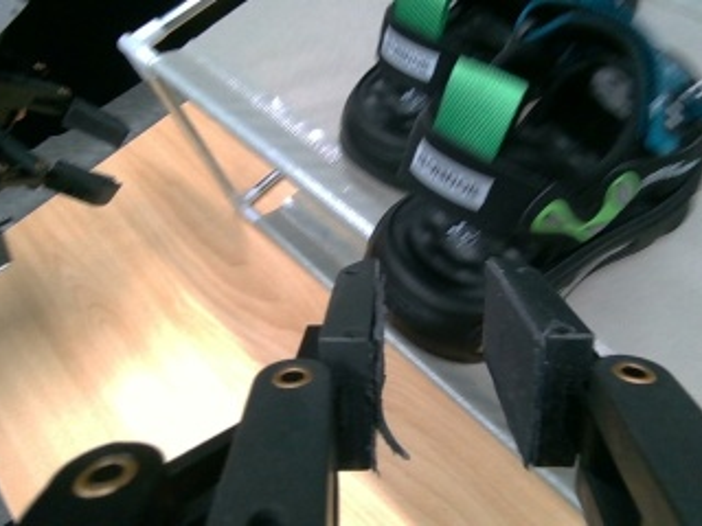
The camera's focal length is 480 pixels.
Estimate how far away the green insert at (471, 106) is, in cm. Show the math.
Physical size ≈ 2.3 cm
Edges: (444, 96), (510, 122)
Apparent size = √((510 − 444)² + (122 − 96)²) = 71 px
Distance = focal length × physical size / apparent size = 480 × 2.3 / 71 = 15.5 cm
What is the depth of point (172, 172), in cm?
49.6
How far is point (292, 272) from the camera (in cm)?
42.8
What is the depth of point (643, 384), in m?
0.067
